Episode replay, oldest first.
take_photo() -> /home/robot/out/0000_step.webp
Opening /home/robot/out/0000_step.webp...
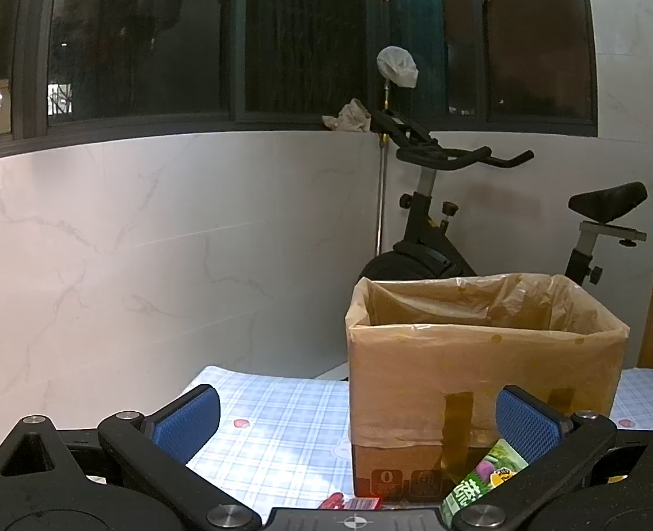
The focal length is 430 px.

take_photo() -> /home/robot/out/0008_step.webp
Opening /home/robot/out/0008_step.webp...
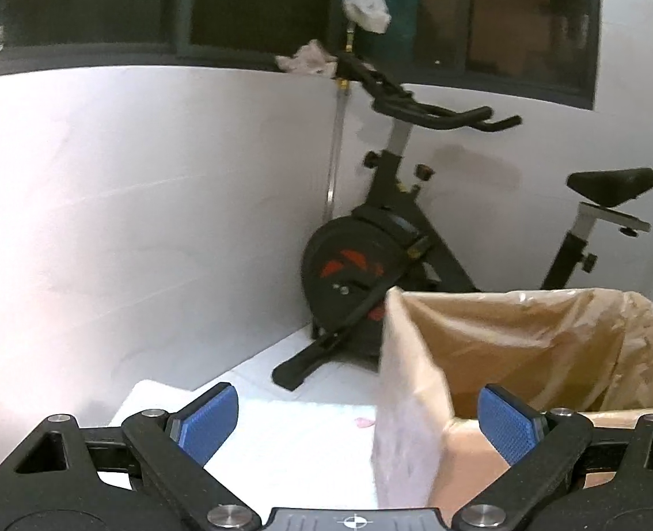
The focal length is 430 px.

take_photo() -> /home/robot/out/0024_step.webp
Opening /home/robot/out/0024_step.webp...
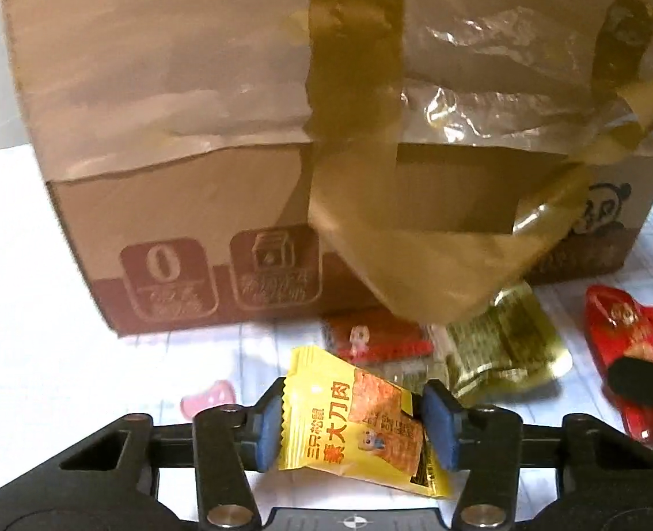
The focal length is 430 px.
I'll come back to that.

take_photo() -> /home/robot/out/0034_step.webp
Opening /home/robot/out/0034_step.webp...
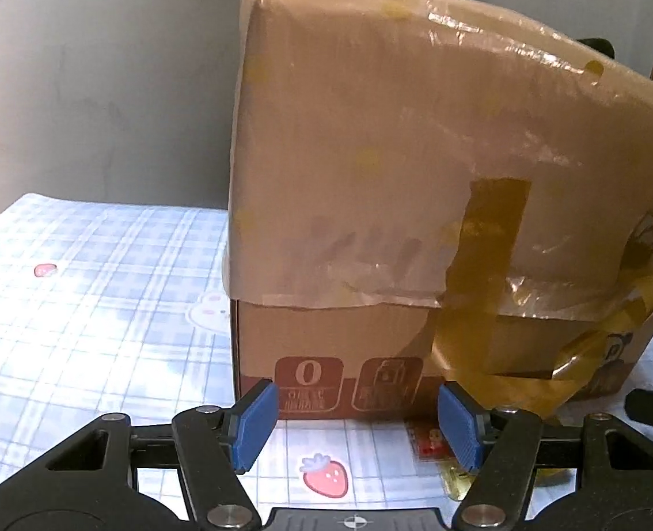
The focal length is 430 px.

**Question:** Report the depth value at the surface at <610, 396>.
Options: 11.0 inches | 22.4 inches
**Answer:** 11.0 inches

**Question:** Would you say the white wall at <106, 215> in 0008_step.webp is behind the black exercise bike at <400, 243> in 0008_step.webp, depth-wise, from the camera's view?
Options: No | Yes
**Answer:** No

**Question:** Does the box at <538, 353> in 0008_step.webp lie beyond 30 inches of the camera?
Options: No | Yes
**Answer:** No

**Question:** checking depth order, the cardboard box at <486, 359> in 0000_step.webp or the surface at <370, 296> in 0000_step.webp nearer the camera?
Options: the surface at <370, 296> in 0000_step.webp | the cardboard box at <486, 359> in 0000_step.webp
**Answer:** the cardboard box at <486, 359> in 0000_step.webp

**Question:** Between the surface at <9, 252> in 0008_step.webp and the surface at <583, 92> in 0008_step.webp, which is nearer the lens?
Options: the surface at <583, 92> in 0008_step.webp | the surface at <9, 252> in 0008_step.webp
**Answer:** the surface at <9, 252> in 0008_step.webp

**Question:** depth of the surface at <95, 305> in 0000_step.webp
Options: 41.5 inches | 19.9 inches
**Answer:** 41.5 inches

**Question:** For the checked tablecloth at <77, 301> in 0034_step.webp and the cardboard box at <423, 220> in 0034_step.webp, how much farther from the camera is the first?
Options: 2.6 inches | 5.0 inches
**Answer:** 5.0 inches

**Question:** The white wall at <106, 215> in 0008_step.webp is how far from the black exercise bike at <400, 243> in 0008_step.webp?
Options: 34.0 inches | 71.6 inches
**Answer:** 34.0 inches

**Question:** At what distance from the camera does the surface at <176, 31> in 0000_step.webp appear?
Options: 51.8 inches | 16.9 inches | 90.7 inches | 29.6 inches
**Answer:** 51.8 inches

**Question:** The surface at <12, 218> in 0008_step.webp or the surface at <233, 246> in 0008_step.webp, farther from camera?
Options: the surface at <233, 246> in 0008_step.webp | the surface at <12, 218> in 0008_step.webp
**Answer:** the surface at <233, 246> in 0008_step.webp

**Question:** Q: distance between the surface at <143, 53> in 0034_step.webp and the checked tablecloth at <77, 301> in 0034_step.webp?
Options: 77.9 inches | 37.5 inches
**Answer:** 37.5 inches

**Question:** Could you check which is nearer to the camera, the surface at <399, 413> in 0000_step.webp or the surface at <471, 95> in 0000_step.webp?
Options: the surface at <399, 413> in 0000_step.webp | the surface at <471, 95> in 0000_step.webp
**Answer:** the surface at <399, 413> in 0000_step.webp

